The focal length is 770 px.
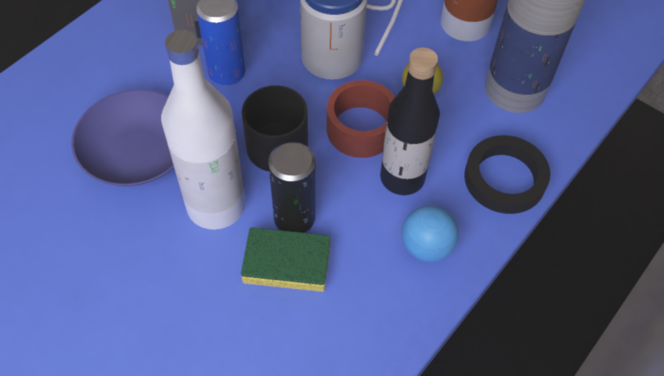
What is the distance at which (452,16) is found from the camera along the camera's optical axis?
1.111m

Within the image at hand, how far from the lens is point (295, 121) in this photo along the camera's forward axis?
103.4 centimetres

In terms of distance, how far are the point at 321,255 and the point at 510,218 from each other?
253 mm

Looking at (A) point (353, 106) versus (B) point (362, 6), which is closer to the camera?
(B) point (362, 6)

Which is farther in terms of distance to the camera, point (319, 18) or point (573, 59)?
point (573, 59)

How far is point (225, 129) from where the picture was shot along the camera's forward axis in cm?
81.5

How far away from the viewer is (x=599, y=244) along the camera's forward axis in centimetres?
200.2

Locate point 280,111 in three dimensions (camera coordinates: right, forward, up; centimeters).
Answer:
(-6.9, 102.8, 10.3)

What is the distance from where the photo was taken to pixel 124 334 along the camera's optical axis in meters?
0.887

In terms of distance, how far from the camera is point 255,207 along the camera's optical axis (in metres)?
0.981

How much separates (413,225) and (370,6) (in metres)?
0.415

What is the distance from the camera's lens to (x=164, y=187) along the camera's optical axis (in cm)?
99.4

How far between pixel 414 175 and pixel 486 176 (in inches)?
4.53

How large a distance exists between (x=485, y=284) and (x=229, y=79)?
448 mm

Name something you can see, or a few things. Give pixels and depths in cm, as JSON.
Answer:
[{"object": "bottle", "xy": [411, 127], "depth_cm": 87.3}, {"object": "can", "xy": [221, 40], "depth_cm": 100.2}]

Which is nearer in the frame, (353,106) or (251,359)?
(251,359)

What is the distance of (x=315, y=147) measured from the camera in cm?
103.2

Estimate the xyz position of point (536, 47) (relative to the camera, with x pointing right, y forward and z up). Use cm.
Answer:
(25.6, 95.7, 17.6)
